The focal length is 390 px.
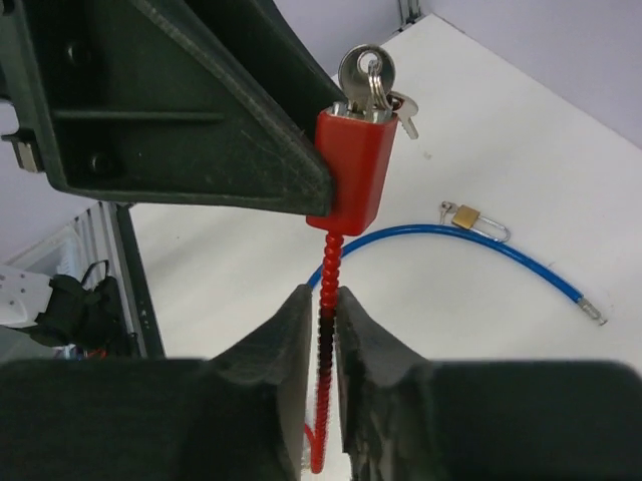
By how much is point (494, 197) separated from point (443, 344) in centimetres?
21.4

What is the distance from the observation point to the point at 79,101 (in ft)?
0.362

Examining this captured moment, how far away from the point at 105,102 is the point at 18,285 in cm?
49.4

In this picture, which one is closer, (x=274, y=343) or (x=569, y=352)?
(x=274, y=343)

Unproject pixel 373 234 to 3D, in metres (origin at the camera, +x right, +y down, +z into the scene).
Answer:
(0.069, -0.014, 0.558)

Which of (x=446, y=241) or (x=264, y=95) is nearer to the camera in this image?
(x=264, y=95)

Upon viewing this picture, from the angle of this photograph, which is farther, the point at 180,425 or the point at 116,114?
the point at 116,114

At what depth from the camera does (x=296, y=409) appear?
86 mm

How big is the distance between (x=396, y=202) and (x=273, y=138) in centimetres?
49.6

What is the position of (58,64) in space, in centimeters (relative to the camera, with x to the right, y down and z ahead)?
(-7.1, -4.8, 10.4)

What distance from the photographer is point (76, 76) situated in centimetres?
10.8

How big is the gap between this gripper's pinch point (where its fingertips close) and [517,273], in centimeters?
40.3

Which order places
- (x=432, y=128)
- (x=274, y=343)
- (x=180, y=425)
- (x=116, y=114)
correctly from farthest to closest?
(x=432, y=128) → (x=116, y=114) → (x=274, y=343) → (x=180, y=425)

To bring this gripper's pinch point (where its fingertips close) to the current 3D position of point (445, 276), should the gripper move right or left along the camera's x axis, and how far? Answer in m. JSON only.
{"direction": "right", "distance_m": 0.156}

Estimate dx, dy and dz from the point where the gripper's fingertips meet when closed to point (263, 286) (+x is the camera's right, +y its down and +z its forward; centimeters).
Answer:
(-9.0, 4.2, 43.5)

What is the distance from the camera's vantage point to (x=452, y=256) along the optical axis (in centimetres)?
51.3

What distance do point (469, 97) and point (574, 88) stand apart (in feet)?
0.472

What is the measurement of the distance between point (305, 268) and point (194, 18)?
1.591 ft

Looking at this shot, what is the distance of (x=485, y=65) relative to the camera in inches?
25.43

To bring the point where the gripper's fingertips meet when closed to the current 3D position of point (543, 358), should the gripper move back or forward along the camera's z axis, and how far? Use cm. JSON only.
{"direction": "forward", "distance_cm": 27.7}

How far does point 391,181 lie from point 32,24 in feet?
1.742

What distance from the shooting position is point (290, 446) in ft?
0.243

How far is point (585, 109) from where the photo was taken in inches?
21.41

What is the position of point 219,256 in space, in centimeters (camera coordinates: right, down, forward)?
(-17.1, 1.8, 63.7)

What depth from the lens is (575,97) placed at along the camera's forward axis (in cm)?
54.8

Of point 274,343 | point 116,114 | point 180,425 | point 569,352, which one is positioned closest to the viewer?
point 180,425

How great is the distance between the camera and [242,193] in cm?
10.7
